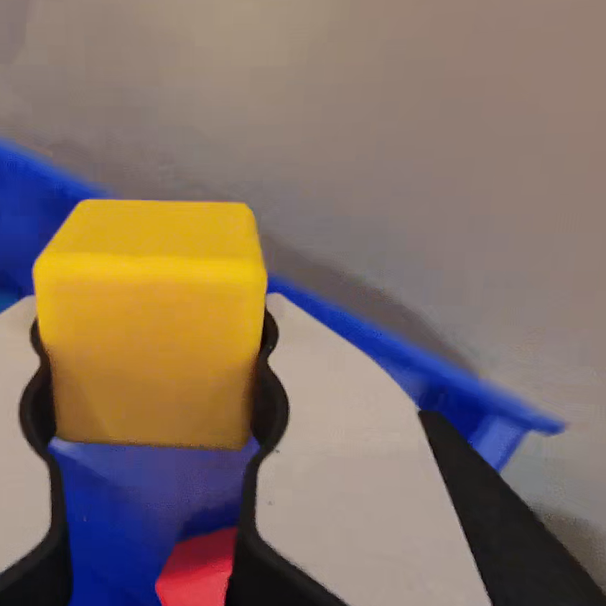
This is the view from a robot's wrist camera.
Input: Measure how far point (x=156, y=355) and point (x=162, y=544) are from each other. (Unit: millimeters) Just the number.
Output: 237
Input: How far back from point (x=394, y=603) is point (x=156, y=355) along the optical axis? (Unit: millimeters) Just the number.
Output: 36
Input: How much distance separates the camera from point (x=312, y=46)? (Unit: millimeters) Just the number.
Output: 280
